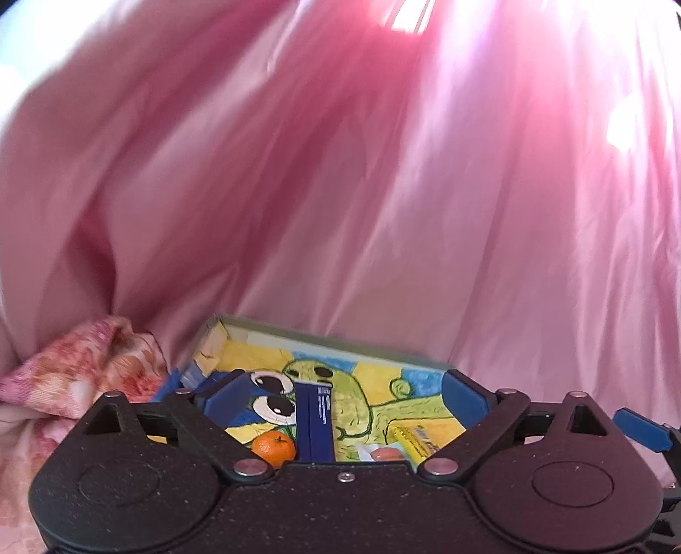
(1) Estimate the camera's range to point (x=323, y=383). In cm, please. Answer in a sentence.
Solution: In camera coordinates, point (x=323, y=383) has a depth of 36.6 centimetres.
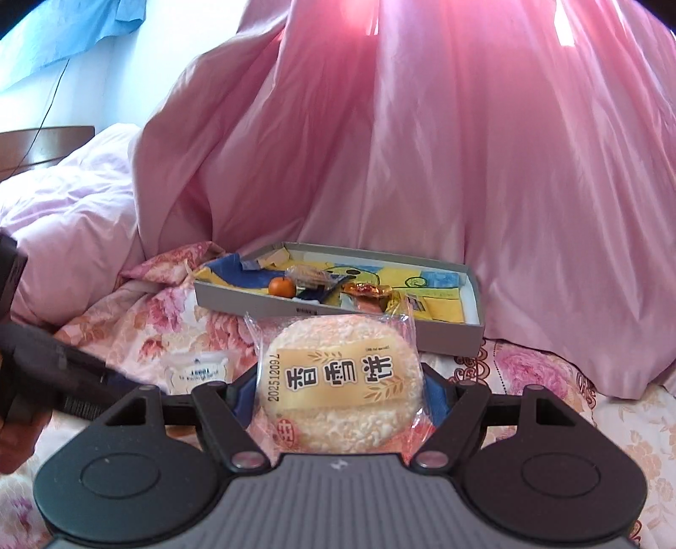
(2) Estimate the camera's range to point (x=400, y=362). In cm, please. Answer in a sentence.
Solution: In camera coordinates, point (x=400, y=362) has a depth of 11.4 centimetres.
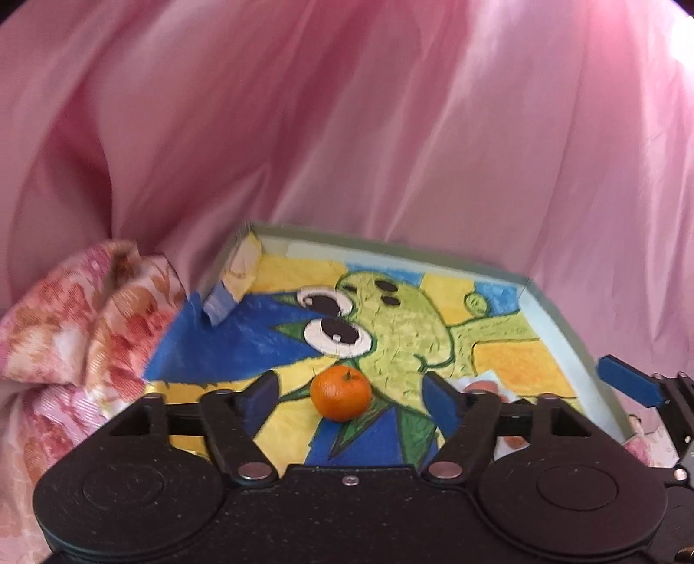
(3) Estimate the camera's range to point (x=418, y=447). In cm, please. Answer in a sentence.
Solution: In camera coordinates, point (x=418, y=447) has a depth of 18.5 centimetres.
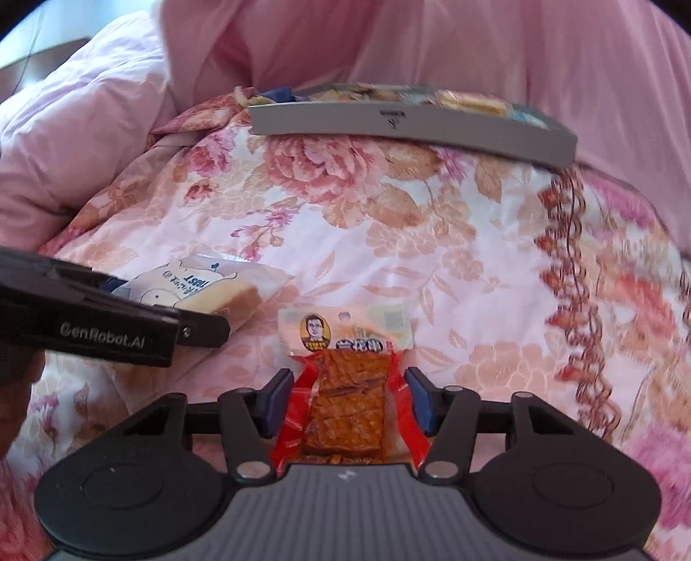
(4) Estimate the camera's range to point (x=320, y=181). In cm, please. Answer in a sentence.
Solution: In camera coordinates, point (x=320, y=181) has a depth of 31.6 centimetres.
